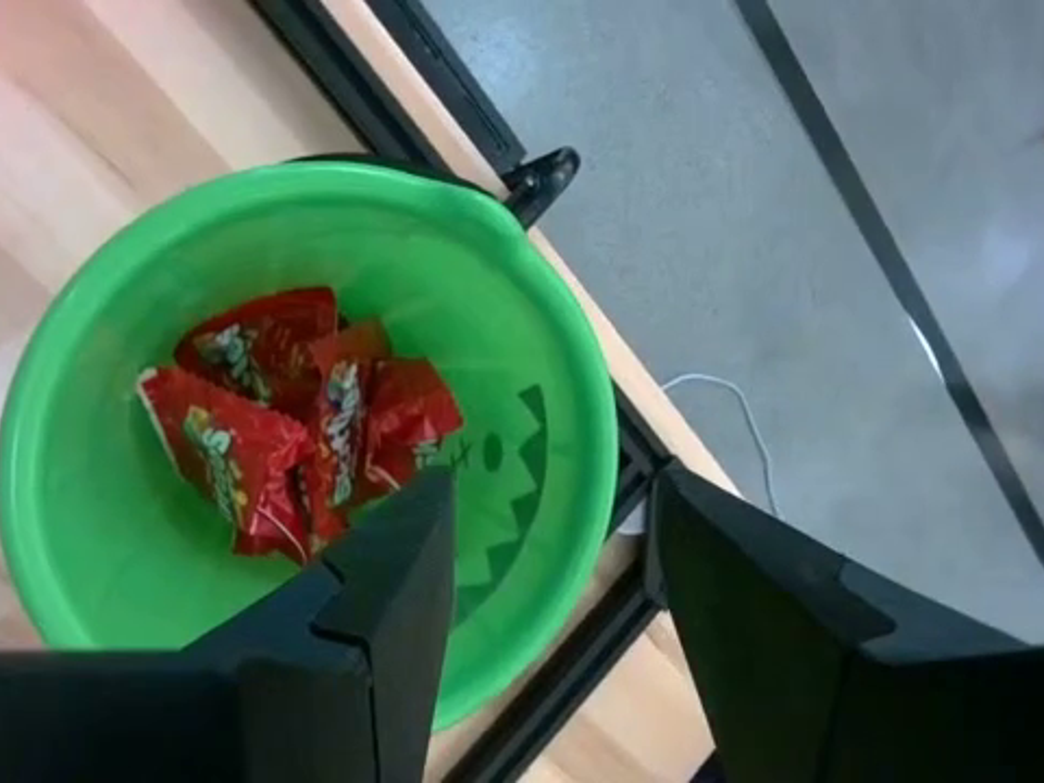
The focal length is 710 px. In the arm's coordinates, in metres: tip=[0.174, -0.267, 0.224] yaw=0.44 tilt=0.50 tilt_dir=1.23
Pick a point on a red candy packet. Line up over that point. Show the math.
Red candy packet: pixel (412, 416)
Spot straight below the gripper: (371, 426)
Offset right in the picture: about 0.014 m
Offset up in the picture: about 0.004 m
Picture right, in the arm's axes = (cos(yaw), sin(yaw)) = (cos(0.44), sin(0.44)) = (0.905, 0.426)
Picture up, in the arm's axes = (-sin(yaw), cos(yaw)) = (-0.426, 0.905)
Move = offset right * picture right + offset up * picture up = 0.014 * (0.905, 0.426) + 0.004 * (-0.426, 0.905) = (0.011, 0.010) m
Target = tip + move = (0.174, -0.267) + (0.011, 0.010) = (0.185, -0.257) m
Length of the move = sqrt(0.011^2 + 0.010^2) = 0.015 m
Lined up to begin with (within 0.02 m)? 0.015 < 0.02, so yes
